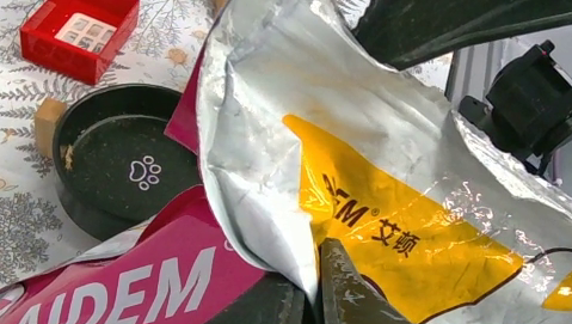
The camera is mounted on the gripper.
[request] If I'm looking through this camera, how far away is the dark bowl at <93, 213> in centimetres? Round it. Tell me briefly.
[reply] 35 cm, roughly.
[request] Could you work out the distance between the red square box at <80, 26> and the dark bowl at <93, 213> in centimetres? Round it. Tell me briefly.
[reply] They're about 23 cm apart.
[request] Please compute the straight-line distance between point <51, 246> and point <468, 257>. (in centimetres) Round it. Tell me briefly.
[reply] Straight line: 31 cm.
